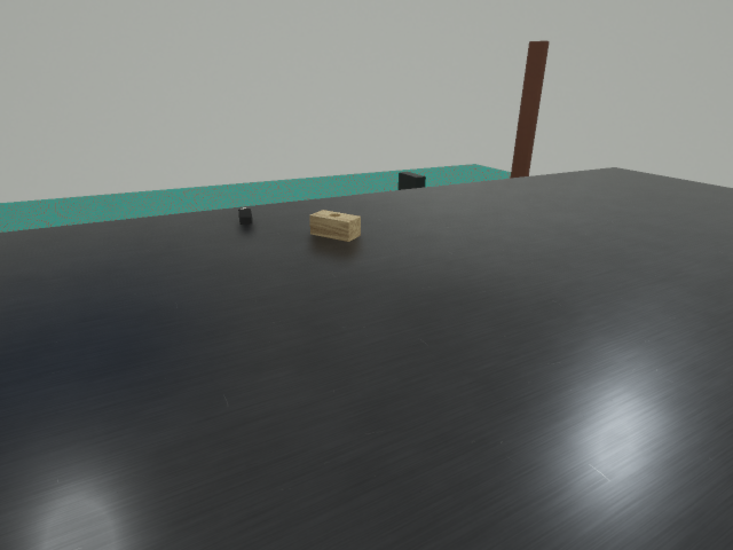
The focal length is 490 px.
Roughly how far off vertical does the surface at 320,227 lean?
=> 0°
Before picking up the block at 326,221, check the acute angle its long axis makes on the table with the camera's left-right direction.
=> 29°
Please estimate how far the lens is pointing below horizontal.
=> 22°
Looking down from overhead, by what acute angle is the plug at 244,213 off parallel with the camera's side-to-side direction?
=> 75°
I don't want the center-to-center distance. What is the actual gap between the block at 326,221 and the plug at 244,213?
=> 3.7 in
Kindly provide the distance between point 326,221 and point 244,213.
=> 5.3 in
